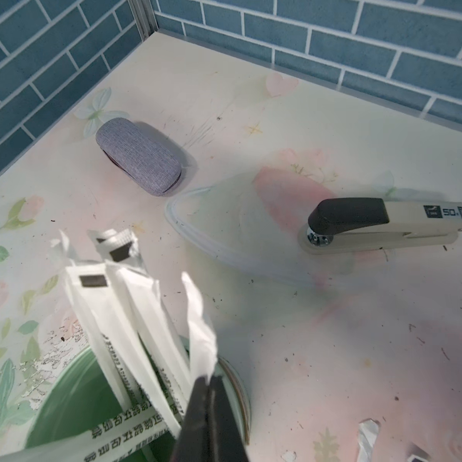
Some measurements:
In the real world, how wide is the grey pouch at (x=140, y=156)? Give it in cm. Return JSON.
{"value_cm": 5.7}

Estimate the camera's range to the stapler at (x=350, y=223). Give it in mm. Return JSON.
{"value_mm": 246}

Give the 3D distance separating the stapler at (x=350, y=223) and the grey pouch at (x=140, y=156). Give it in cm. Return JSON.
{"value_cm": 27.0}

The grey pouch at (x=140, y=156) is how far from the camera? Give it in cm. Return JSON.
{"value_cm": 36.1}

